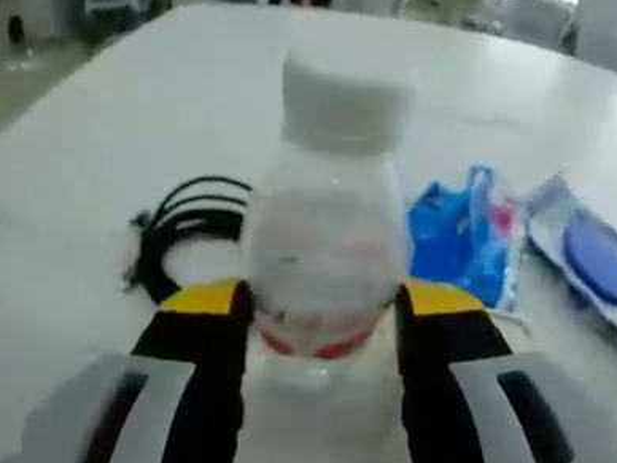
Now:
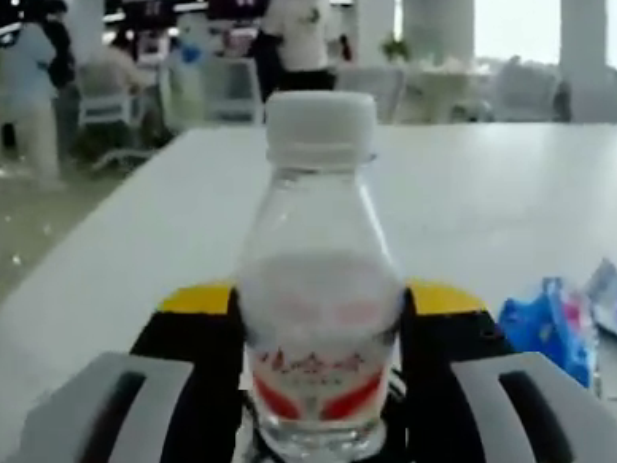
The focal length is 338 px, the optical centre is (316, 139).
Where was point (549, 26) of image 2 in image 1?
out of view
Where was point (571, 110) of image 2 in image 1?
[578, 46]
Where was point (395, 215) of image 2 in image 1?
hidden
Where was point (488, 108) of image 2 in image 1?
[498, 27]
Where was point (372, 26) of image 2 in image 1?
out of view
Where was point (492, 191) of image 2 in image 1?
[462, 89]
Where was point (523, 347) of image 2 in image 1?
[435, 234]
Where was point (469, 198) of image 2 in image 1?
[436, 89]
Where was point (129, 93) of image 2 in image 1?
out of view
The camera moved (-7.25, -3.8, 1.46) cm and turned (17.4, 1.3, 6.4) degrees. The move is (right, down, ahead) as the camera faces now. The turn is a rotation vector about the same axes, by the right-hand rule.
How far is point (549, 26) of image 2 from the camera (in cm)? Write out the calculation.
Same point in image 1: out of view, so can't triangulate
Depth by eye ≈ 264.0 cm
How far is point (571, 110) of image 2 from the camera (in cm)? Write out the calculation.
Same point in image 1: (578, 46)
Lens distortion: too large to triangulate
Depth by eye ≈ 112.8 cm
